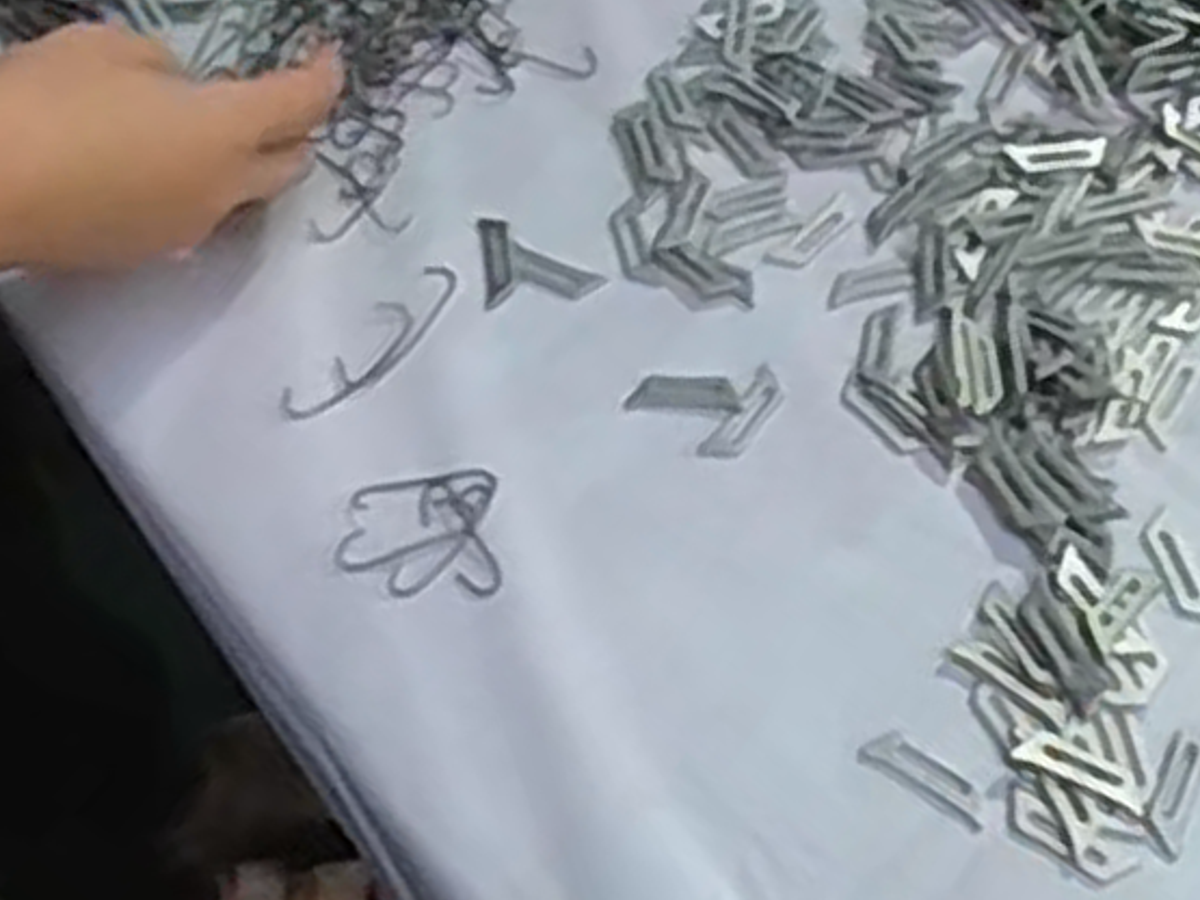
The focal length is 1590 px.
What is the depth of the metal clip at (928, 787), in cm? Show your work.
Endpoints: (861, 746), (982, 822)
Real size ≈ 3.8 cm
Apparent size = √((982 − 861)² + (822 − 746)²) = 143 px
Distance = focal length × real size ÷ apparent size = 1590 × 3.8 ÷ 143 = 42.3 cm
